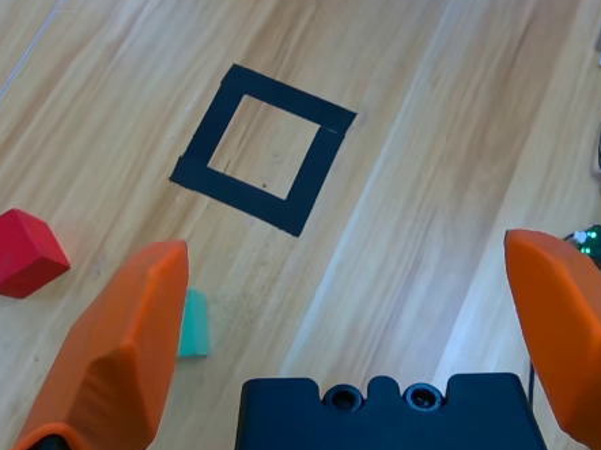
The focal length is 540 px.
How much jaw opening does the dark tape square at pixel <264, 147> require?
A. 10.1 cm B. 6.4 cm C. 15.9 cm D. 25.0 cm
A. 10.1 cm
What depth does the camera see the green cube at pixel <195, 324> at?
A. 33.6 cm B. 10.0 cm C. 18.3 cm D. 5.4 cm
A. 33.6 cm
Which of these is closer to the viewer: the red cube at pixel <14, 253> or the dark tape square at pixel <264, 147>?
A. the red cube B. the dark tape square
A. the red cube
